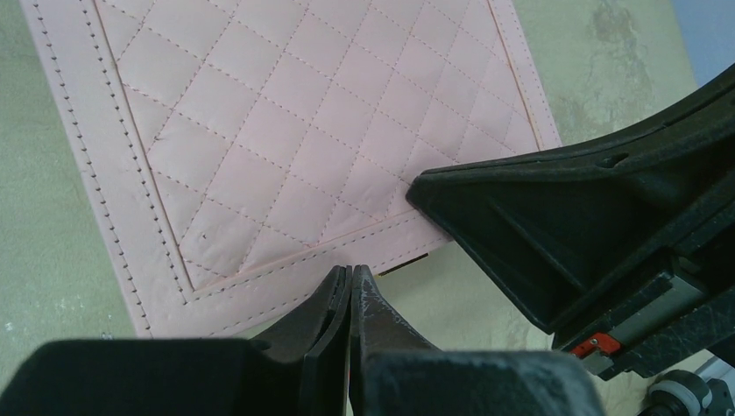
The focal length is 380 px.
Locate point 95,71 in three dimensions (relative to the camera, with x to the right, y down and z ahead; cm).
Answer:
(-9.0, -4.5, 12.5)

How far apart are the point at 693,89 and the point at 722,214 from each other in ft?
1.755

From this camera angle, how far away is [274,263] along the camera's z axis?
0.140 metres

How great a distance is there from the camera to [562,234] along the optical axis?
0.429ft

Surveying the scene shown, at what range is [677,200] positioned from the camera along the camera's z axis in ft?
0.339

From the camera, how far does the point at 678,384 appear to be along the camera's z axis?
0.351 metres

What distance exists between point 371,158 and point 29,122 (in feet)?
0.619

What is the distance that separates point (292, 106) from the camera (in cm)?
15.1

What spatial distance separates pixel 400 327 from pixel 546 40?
39.5 cm

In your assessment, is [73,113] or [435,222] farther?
[435,222]

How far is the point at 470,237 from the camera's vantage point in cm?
15.3

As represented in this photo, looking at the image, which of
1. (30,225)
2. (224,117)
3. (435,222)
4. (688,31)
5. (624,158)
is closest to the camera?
(624,158)

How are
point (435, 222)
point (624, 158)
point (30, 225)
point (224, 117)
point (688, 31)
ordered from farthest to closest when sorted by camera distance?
point (688, 31) > point (30, 225) > point (435, 222) > point (224, 117) > point (624, 158)

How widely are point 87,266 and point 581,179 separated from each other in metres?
0.239

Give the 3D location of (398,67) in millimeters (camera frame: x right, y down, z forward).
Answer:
(14, -65, 175)

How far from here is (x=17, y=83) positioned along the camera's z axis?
203mm

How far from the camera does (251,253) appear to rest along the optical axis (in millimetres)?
137

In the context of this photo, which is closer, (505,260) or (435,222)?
(505,260)

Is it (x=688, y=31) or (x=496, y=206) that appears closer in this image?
(x=496, y=206)

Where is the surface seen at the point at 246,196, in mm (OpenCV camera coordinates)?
(-45, -4, 139)

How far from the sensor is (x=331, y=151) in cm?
15.5

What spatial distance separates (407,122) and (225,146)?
80mm

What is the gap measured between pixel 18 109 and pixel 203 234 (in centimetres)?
15.9
